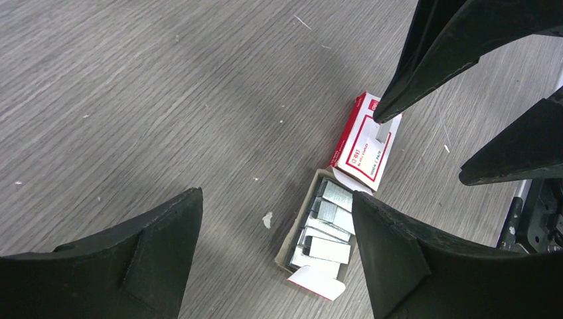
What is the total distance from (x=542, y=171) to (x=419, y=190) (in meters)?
0.104

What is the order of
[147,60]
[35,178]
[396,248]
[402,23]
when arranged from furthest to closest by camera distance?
1. [402,23]
2. [147,60]
3. [35,178]
4. [396,248]

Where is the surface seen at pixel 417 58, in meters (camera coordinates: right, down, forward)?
(0.068, -0.052, 0.142)

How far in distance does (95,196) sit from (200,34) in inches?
4.65

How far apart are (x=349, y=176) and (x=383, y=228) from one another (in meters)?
0.096

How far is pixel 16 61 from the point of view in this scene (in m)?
0.147

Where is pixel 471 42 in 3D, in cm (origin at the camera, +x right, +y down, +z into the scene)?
(6.9, -4.3, 10.2)

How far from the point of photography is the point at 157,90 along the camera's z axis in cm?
17.2

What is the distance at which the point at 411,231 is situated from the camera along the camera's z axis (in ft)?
0.287

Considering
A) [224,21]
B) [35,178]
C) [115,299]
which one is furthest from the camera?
[224,21]

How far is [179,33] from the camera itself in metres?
0.183

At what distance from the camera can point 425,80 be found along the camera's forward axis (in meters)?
0.130

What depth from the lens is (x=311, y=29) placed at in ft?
0.741

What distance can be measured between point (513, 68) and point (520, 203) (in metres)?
0.162

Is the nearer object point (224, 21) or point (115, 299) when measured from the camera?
point (115, 299)

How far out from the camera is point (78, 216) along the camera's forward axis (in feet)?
0.478

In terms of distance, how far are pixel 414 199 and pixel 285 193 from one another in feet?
0.384

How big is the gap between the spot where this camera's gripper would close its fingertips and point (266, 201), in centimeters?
3.9

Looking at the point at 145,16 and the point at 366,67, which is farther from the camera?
the point at 366,67

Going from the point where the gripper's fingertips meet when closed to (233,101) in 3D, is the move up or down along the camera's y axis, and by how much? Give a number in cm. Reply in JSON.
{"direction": "up", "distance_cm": 5.7}

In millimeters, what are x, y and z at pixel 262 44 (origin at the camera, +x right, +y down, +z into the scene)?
(-13, -84, 206)

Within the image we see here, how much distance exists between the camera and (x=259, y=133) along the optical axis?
0.193m

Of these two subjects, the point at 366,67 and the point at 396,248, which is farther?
the point at 366,67

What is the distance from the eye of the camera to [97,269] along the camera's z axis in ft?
0.210

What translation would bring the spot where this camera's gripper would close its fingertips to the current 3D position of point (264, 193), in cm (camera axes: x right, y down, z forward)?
(-0.8, 0.3, 3.7)

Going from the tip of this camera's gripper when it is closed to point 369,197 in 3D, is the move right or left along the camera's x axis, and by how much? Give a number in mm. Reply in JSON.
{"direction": "right", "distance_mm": 42}

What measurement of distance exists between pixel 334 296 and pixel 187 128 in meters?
0.138
